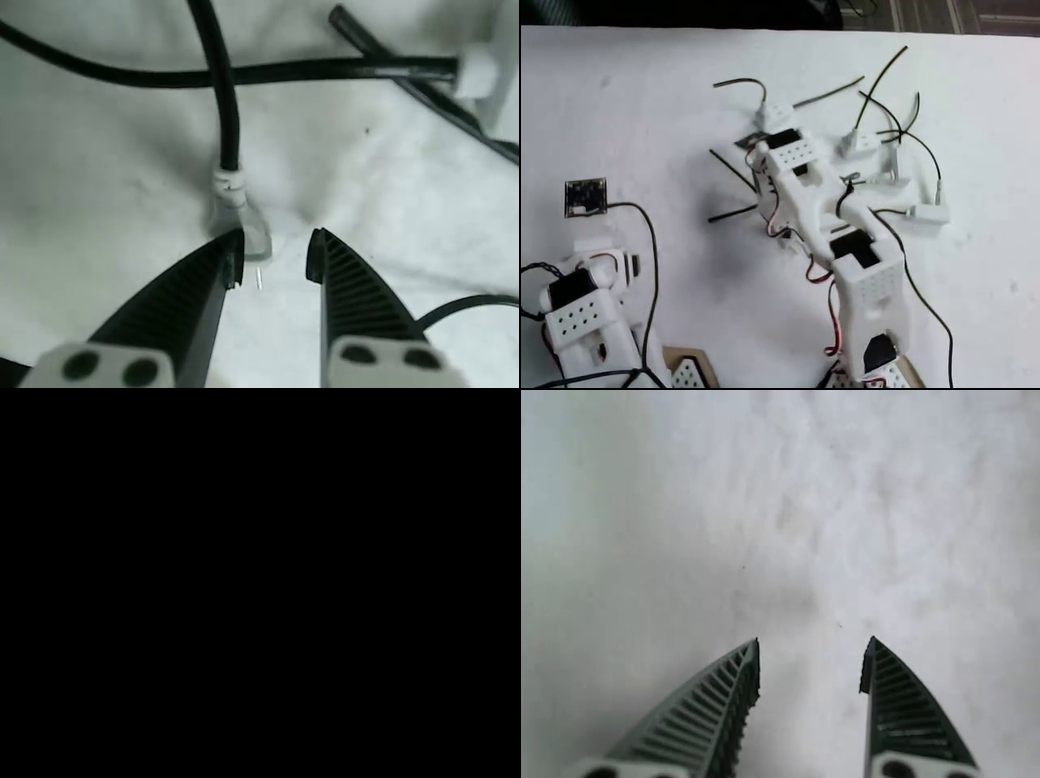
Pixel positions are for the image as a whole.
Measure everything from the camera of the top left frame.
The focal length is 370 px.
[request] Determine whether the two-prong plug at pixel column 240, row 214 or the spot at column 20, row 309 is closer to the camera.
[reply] The two-prong plug at pixel column 240, row 214 is closest.
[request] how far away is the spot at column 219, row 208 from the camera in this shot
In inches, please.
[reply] Estimated at 4.7 in.
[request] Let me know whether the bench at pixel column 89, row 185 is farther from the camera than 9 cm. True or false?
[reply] True.
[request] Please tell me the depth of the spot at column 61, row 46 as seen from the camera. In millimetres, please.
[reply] Somewhere near 91 mm.
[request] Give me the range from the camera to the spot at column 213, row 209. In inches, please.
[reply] It's 4.8 in away.
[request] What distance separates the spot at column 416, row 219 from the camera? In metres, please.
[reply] Roughly 0.119 m from the viewpoint.
